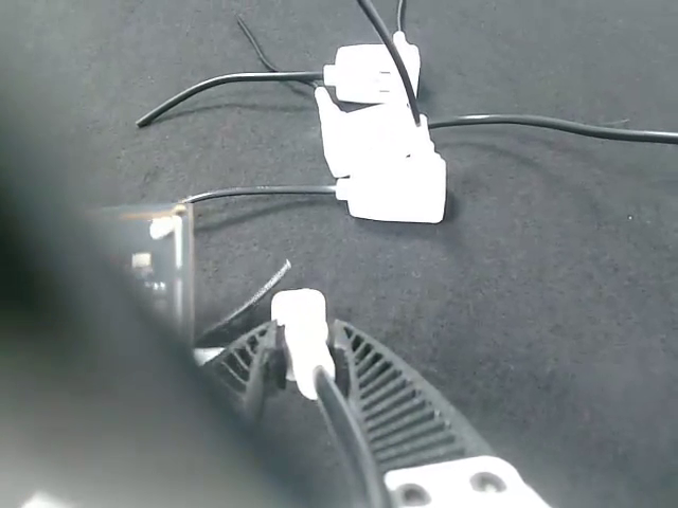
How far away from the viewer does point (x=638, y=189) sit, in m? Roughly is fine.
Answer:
0.23
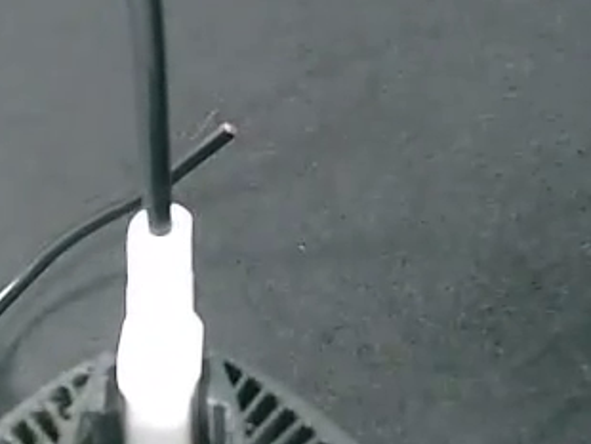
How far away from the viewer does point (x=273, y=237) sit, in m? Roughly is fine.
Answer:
0.25
